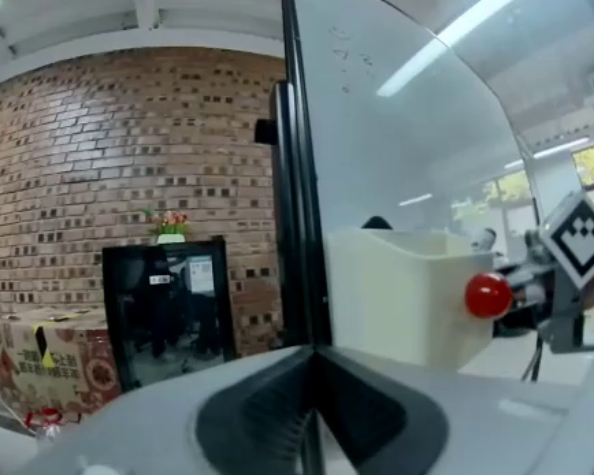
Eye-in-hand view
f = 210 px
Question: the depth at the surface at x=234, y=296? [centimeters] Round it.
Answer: 106 centimeters

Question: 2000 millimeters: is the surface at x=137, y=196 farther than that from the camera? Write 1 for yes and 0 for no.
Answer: 0

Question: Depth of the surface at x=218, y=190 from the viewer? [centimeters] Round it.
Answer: 108 centimeters

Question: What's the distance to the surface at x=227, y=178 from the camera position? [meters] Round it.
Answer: 1.10 meters

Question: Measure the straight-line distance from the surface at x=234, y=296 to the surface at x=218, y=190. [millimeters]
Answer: 573 millimeters

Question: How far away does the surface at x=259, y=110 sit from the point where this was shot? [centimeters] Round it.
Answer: 121 centimeters

